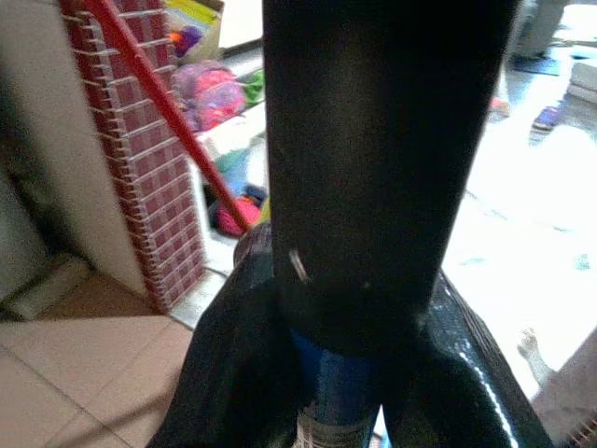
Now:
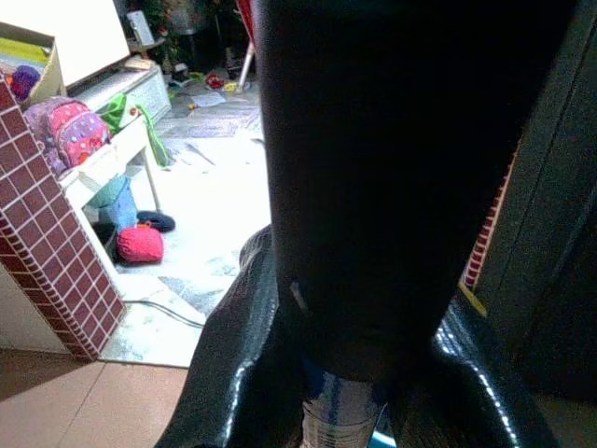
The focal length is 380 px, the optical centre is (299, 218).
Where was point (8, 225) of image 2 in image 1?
[130, 173]
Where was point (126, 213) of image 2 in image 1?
[235, 182]
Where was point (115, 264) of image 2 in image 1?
[211, 229]
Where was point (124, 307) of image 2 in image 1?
[204, 273]
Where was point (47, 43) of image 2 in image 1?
[217, 7]
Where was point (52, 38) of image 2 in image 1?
[222, 4]
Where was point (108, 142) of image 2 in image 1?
[240, 114]
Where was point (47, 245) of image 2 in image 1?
[156, 200]
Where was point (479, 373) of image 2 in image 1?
on the gripper
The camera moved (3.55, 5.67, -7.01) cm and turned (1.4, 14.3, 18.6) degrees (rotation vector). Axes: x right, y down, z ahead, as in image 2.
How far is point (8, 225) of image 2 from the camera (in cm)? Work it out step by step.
Match in image 1: (130, 173)
Lens distortion: small
With the camera's turn undone = (130, 173) rotated by (-1.4, -14.3, -18.6) degrees = (-4, 258)
Shift in y = 258 - 225 = 33 px
Pixels from centre = 258 - 218 = 40 px
Depth = (focal length × move down - pixels from centre × move ahead) / shift = (380 × 5.67 - 40 × (-7.01)) / 33 = (2154.6 - (-280.4)) / 33 = 2435 / 33 = 73.8 cm
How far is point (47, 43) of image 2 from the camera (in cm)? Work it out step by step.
Match in image 1: (217, 7)
Lens distortion: small
With the camera's turn undone = (217, 7) rotated by (-1.4, -14.3, -18.6) degrees = (42, 52)
Shift in y = 52 - 43 = 9 px, too small to triangulate
Depth by eye ≈ 112.9 cm
